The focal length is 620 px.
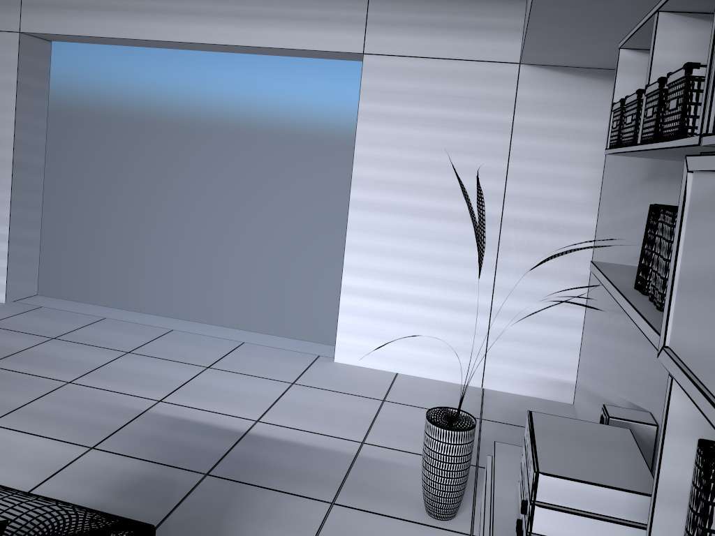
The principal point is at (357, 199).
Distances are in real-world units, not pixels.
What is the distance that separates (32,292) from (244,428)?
3.08m

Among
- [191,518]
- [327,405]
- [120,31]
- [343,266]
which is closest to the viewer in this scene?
[191,518]

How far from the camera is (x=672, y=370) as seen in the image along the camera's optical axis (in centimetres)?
111

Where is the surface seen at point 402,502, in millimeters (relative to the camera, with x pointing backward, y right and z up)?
(-2757, 202, -1359)

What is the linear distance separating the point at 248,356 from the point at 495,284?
1.82 meters

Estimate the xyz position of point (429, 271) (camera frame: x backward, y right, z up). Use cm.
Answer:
(-429, 50, -50)

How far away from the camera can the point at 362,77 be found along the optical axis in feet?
14.2

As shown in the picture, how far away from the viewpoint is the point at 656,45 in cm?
170

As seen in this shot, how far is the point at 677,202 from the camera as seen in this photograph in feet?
7.49

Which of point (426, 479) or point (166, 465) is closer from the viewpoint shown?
point (426, 479)

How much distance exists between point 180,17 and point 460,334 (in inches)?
122

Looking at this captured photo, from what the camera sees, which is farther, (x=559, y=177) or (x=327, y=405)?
(x=559, y=177)

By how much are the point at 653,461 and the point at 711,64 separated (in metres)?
1.61

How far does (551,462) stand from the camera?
5.70 ft

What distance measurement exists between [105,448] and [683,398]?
2692 mm

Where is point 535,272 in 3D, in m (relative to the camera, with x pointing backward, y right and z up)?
(-4.12, 1.20, -0.49)

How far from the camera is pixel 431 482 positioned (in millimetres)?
2607

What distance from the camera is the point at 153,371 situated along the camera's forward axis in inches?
156

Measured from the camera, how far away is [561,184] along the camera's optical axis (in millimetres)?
4056

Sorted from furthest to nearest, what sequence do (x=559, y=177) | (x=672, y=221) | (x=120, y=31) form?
(x=120, y=31)
(x=559, y=177)
(x=672, y=221)

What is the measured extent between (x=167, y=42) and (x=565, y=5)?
126 inches

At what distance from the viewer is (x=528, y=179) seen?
4.10m

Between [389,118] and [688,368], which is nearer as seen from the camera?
[688,368]
